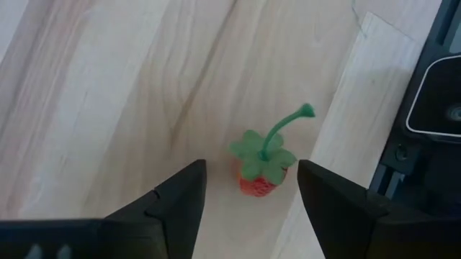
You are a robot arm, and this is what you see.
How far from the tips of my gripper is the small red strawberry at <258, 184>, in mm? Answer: approximately 9 millimeters
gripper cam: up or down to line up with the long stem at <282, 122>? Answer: up
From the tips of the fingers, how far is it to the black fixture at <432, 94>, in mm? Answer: approximately 101 millimeters
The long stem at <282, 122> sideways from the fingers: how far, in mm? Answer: right by 14 millimeters
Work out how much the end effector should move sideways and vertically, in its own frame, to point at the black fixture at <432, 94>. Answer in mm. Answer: right by 93 millimeters and up by 33 millimeters
